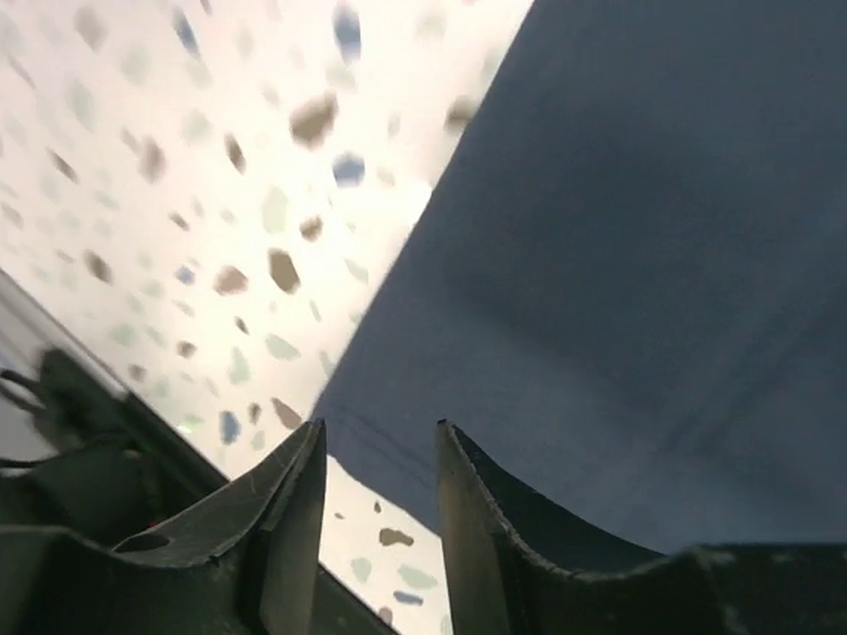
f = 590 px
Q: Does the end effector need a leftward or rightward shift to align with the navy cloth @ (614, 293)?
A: right
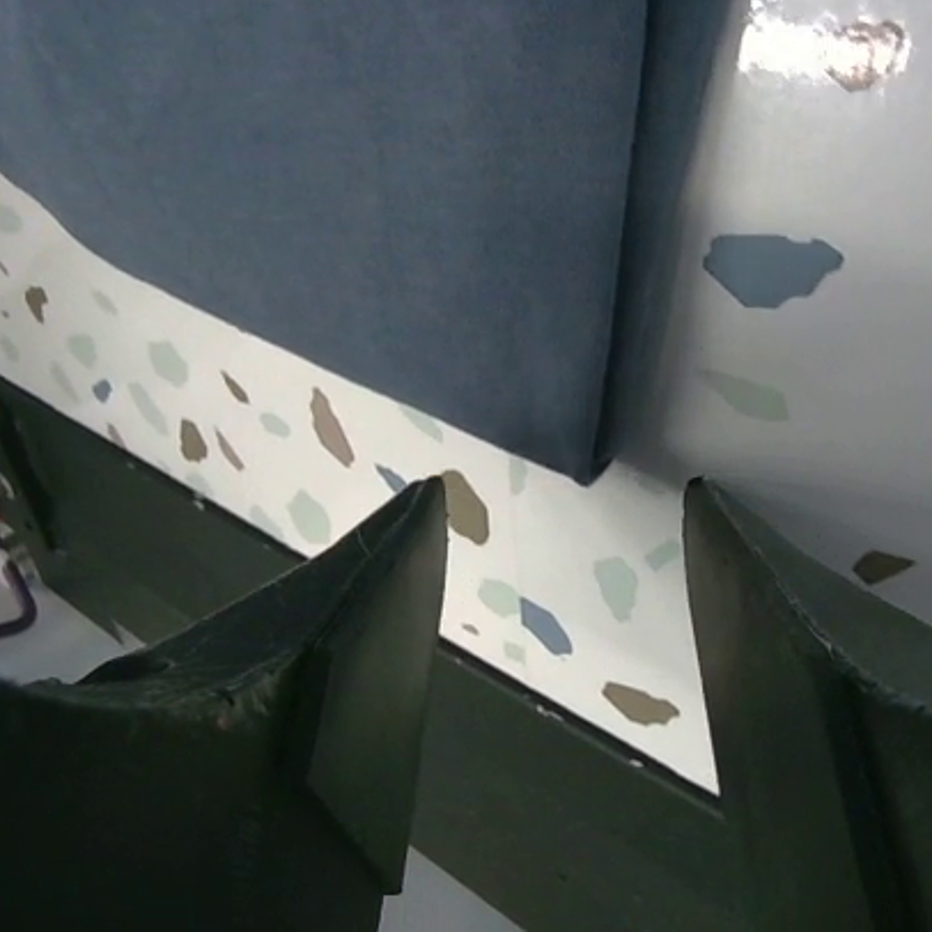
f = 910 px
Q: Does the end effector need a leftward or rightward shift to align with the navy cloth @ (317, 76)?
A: left
